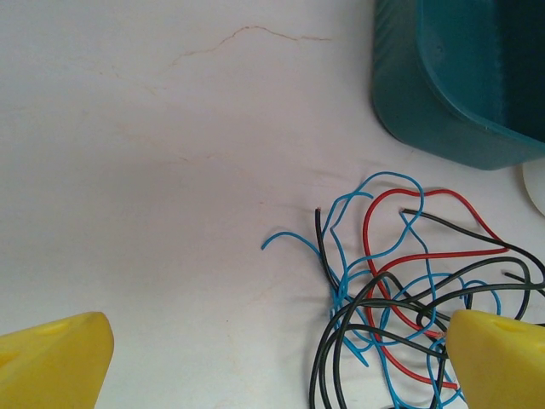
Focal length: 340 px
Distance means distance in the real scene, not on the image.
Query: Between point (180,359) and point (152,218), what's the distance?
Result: around 76 mm
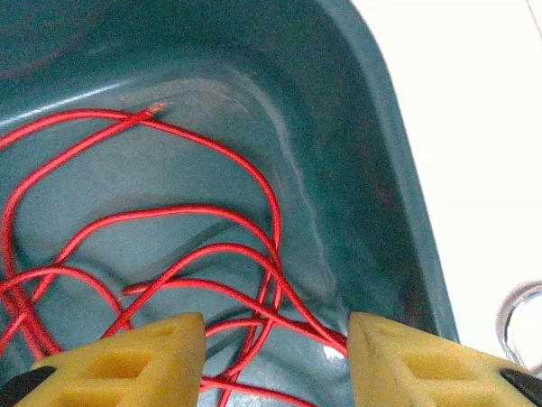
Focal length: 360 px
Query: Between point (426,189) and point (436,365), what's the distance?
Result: around 93 mm
